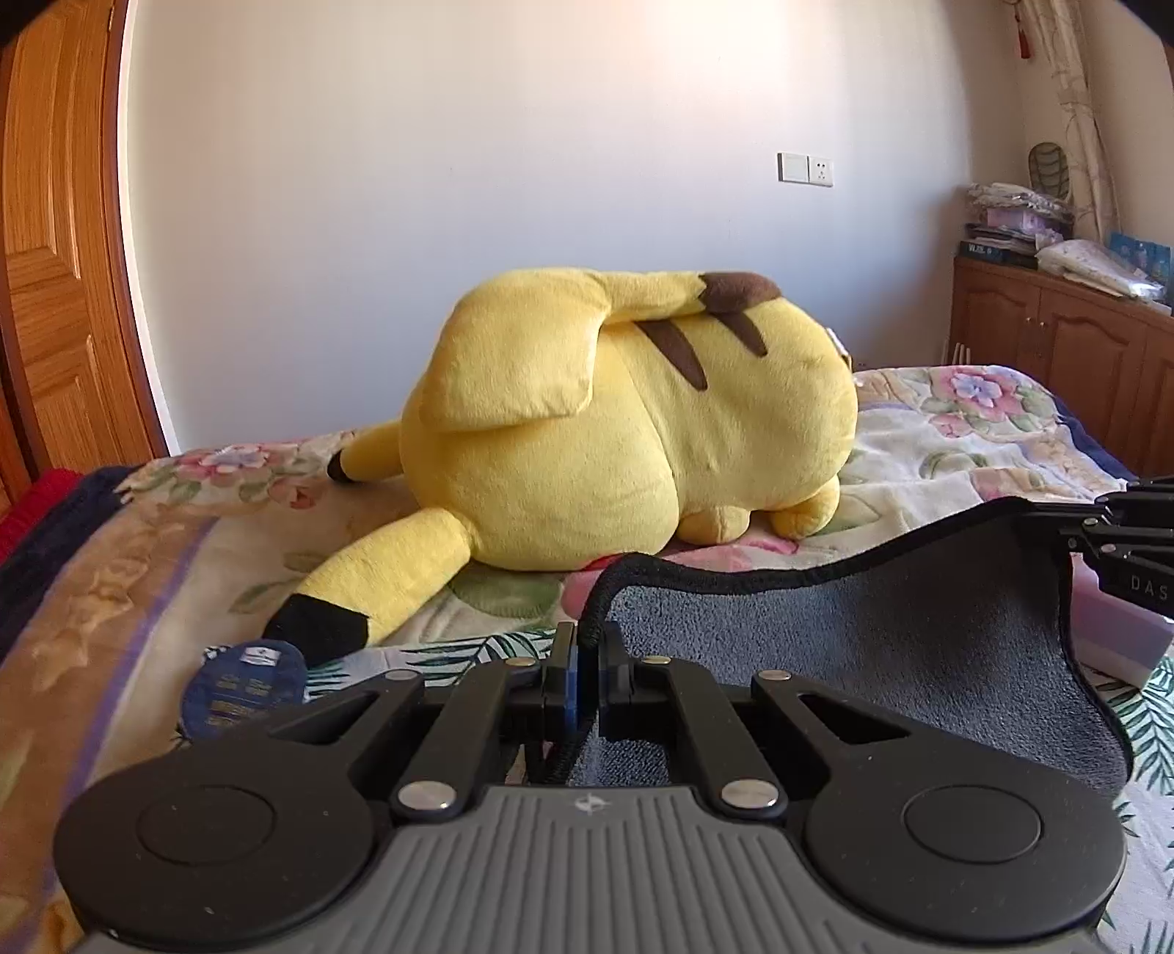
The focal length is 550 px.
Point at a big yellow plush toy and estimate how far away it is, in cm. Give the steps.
Position in the image: (580, 419)
Edge pixels: (498, 276), (575, 569)
Size in pixels = √((575 − 498)² + (569 − 276)²) = 303 px
Actual size ≈ 21.5 cm
Distance = focal length × actual size ÷ size in pixels = 550 × 21.5 ÷ 303 = 39.0 cm
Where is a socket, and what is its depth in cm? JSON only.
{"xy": [821, 173], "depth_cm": 117.7}
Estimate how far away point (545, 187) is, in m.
1.145
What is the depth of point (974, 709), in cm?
16.1
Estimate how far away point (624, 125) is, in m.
1.087
